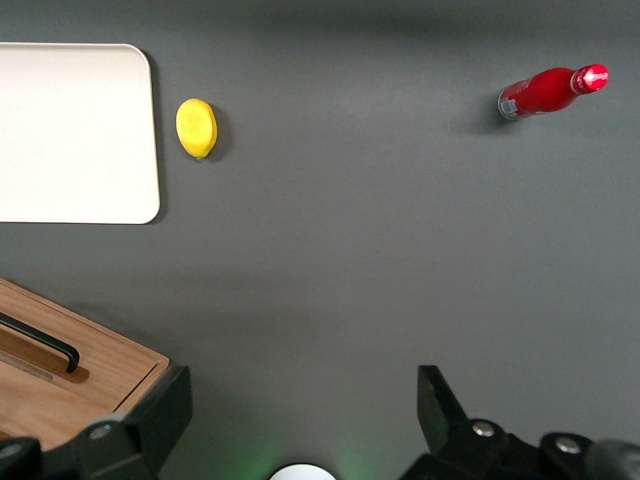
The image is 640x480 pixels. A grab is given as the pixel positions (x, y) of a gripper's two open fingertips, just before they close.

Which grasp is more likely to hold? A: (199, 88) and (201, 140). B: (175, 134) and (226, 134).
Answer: B

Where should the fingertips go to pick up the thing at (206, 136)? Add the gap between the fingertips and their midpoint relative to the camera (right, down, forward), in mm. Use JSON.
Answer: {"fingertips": [[171, 125], [229, 126]], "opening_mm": 88, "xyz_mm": [-189, -175, 586]}

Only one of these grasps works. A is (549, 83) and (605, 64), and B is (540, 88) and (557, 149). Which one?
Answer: A

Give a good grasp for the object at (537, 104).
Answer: [[575, 49], [578, 116]]

